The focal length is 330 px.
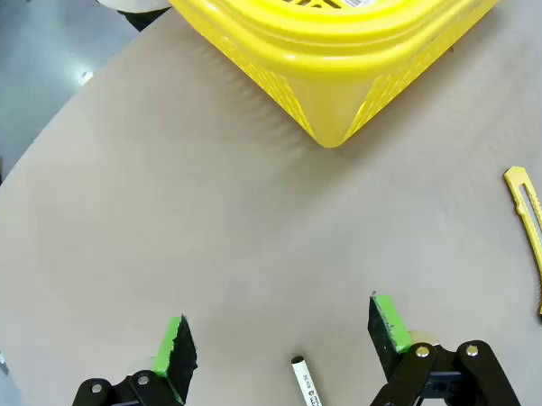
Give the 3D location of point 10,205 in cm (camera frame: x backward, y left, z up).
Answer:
(-29.9, 30.8, -0.3)

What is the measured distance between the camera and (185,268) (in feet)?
0.834

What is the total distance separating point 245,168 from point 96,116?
171mm

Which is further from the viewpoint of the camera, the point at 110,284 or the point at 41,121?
the point at 41,121

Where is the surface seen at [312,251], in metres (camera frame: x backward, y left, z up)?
(-0.242, -0.031, -0.036)

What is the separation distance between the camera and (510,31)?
9.50 inches

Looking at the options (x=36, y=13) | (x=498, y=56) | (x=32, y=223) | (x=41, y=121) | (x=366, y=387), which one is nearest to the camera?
(x=366, y=387)

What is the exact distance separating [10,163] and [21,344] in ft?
5.615

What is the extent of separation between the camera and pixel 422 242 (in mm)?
230

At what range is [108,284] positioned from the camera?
26.3 centimetres

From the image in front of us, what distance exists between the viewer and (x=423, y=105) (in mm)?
245

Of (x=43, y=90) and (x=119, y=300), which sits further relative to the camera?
(x=43, y=90)

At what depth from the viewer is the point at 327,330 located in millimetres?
231

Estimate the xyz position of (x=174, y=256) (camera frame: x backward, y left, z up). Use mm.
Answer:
(-257, 79, -44)

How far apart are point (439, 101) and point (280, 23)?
0.201m

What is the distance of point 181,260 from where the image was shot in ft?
0.839

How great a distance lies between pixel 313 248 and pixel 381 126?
0.112m

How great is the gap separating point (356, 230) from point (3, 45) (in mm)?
2858

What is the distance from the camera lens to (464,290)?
21.9 cm

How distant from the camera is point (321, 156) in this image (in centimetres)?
25.2

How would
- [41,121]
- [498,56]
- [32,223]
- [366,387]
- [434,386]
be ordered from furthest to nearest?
[41,121] > [32,223] > [498,56] > [366,387] > [434,386]

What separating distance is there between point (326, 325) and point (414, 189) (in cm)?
12.4

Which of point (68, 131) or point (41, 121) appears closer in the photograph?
point (68, 131)
